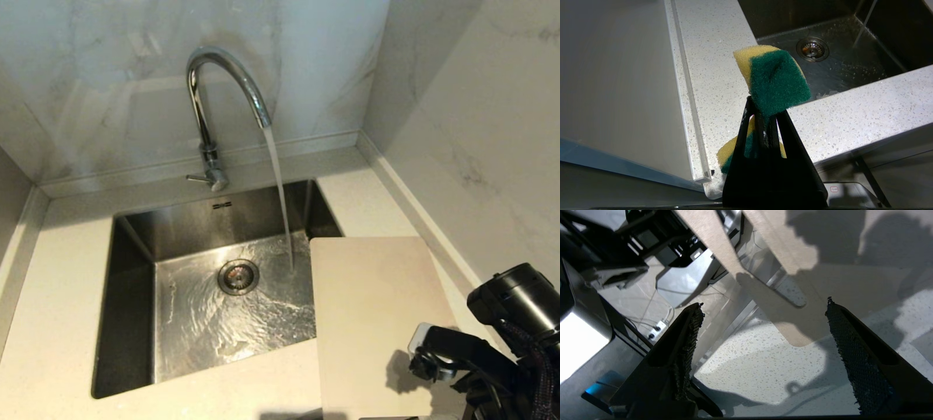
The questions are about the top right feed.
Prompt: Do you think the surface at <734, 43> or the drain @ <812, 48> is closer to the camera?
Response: the surface at <734, 43>

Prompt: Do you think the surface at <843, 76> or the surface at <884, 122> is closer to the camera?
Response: the surface at <884, 122>

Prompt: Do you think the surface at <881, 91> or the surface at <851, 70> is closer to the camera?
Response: the surface at <881, 91>

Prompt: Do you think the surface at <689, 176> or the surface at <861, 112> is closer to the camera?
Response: the surface at <689, 176>

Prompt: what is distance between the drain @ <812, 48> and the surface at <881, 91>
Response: 14.9 inches

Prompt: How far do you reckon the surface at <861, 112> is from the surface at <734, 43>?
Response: 11.1 inches

